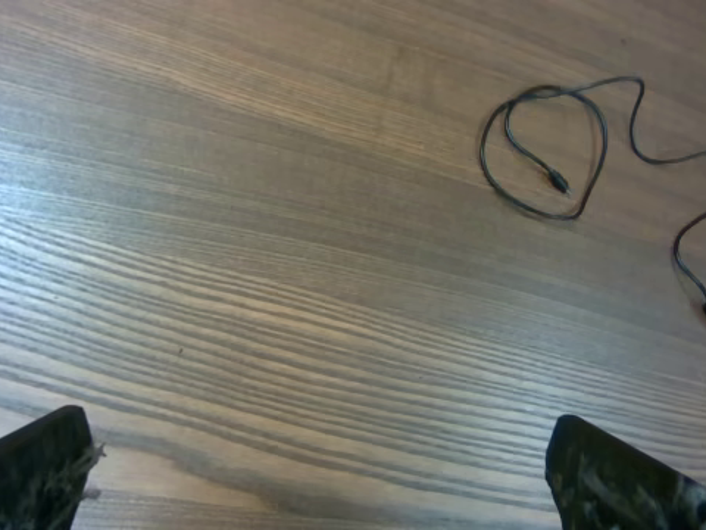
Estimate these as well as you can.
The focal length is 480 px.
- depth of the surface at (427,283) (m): 0.374
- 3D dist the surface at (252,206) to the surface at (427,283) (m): 0.145
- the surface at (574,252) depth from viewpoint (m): 0.422
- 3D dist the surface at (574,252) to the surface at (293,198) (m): 0.249
